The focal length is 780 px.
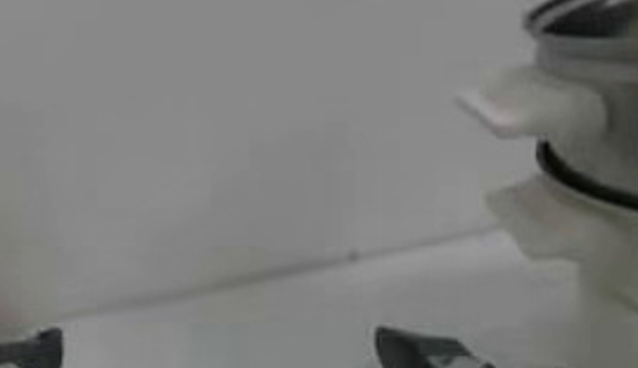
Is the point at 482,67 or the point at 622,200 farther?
the point at 482,67

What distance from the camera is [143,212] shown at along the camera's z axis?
0.707 m

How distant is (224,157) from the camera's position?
69.9cm

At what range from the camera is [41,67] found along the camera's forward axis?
0.658 m

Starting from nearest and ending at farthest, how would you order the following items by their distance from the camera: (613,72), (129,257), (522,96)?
(613,72), (522,96), (129,257)

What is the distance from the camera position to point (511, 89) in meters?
0.392

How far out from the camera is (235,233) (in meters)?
0.722

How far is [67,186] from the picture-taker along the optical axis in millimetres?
692

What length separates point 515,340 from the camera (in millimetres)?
562

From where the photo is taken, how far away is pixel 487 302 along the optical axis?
0.621 metres

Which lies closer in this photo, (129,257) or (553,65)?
(553,65)

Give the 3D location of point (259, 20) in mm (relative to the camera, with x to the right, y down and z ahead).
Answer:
(-52, -140, 666)

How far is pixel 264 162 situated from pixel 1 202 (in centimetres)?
24.8

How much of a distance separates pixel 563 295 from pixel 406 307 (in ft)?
0.368

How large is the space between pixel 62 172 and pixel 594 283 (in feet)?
1.517

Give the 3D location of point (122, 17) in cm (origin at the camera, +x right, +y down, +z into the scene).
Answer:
(-17.0, -14.4, 65.3)

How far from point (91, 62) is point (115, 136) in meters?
0.069

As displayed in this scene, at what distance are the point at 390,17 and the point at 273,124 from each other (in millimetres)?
134

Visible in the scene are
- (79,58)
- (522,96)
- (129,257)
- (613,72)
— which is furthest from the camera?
(129,257)

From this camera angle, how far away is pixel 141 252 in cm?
71.8

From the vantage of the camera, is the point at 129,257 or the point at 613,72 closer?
the point at 613,72

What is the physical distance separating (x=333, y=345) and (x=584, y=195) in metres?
0.270

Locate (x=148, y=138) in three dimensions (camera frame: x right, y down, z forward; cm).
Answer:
(-15.4, -4.0, 68.7)
